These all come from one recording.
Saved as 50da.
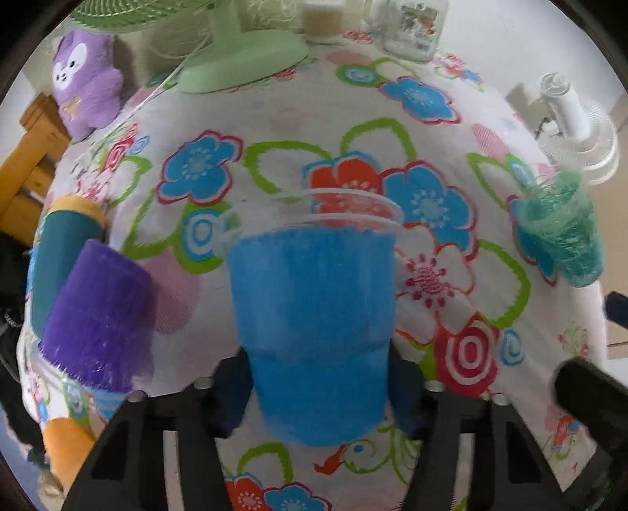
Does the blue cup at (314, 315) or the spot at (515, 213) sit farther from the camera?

spot at (515, 213)

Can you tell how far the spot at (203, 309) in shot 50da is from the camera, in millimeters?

131

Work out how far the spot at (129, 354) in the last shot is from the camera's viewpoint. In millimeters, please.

99

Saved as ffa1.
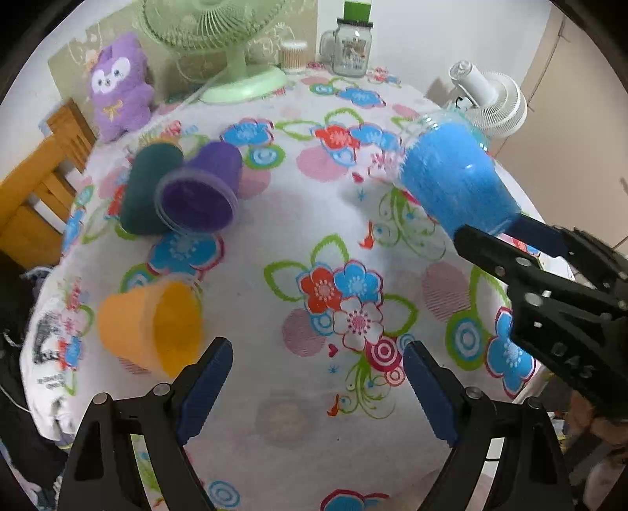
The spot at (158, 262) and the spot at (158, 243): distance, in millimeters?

24

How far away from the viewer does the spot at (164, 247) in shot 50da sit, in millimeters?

143

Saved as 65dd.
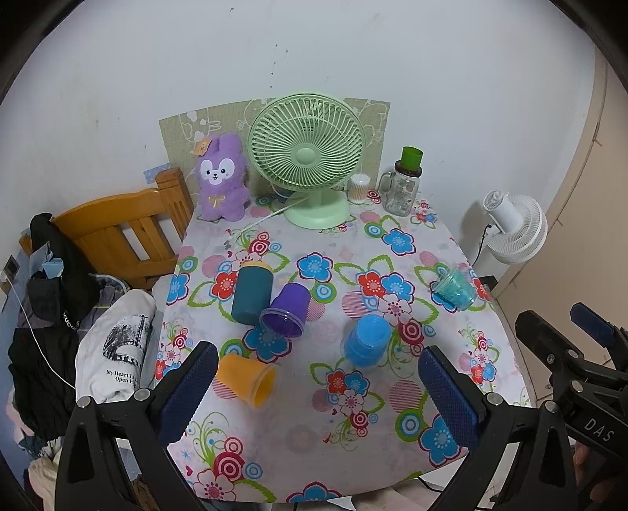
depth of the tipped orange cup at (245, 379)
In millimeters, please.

297

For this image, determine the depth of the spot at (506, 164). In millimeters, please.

661

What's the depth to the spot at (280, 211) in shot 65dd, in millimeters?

606

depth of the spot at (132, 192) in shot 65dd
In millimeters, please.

532

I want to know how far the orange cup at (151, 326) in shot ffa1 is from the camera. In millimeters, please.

113

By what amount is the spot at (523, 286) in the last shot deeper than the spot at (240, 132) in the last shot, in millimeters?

545

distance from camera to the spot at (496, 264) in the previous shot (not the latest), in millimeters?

94

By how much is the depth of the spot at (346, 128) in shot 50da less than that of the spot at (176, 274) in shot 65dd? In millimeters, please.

323

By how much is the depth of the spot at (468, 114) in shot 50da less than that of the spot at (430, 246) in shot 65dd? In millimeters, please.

385

